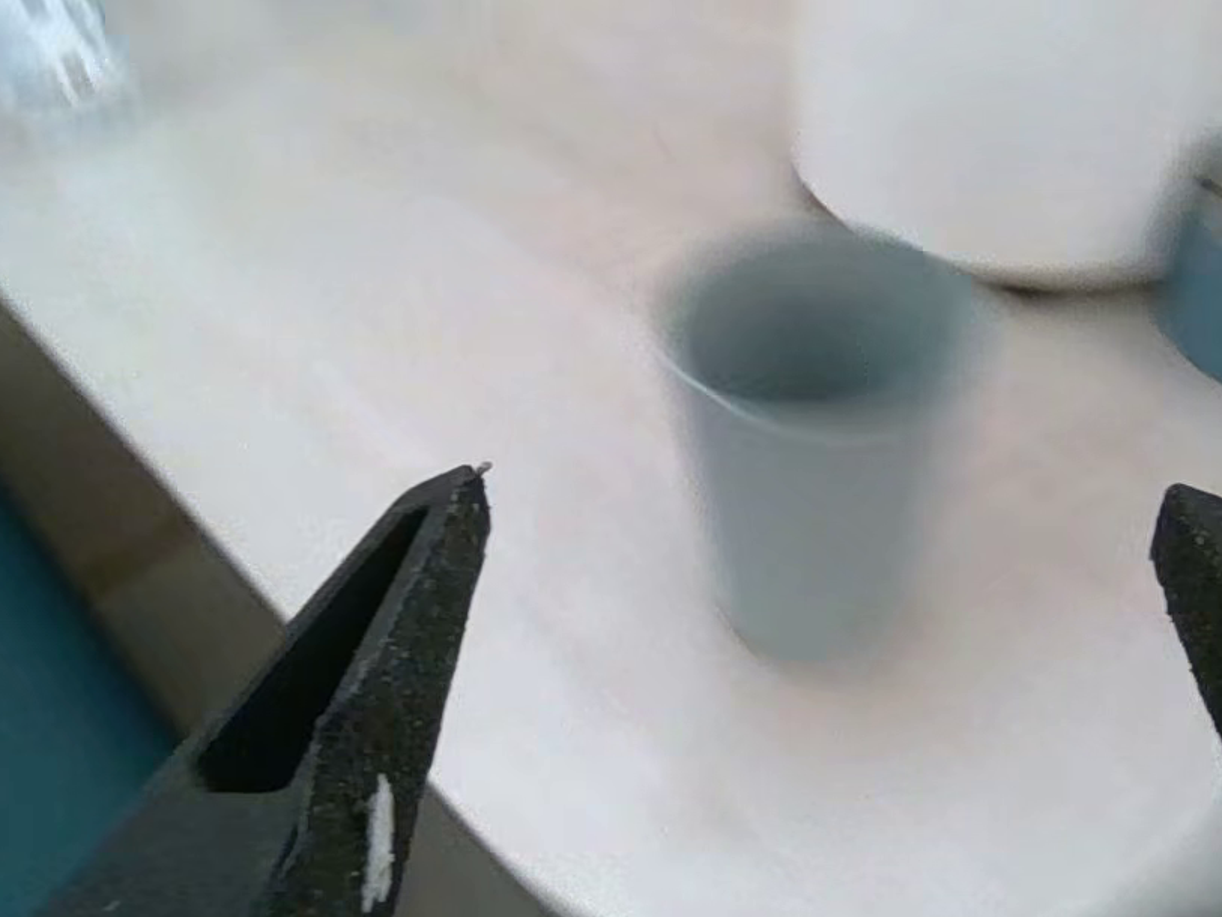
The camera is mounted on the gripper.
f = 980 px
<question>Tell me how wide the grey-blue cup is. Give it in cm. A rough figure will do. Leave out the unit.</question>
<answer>6</answer>
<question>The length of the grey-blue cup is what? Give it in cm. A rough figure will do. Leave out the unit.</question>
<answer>12</answer>
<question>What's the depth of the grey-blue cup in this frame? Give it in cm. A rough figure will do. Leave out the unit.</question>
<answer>27</answer>
